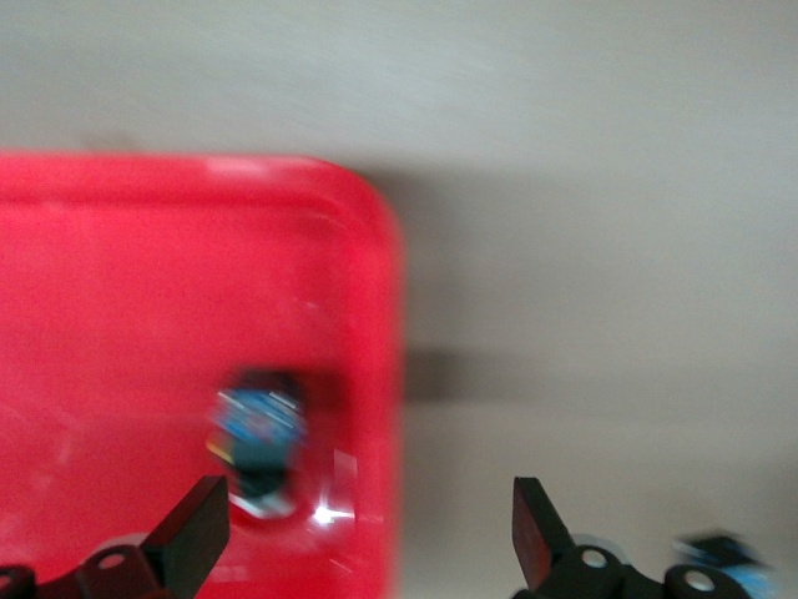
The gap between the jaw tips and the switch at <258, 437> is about 8.5 cm.
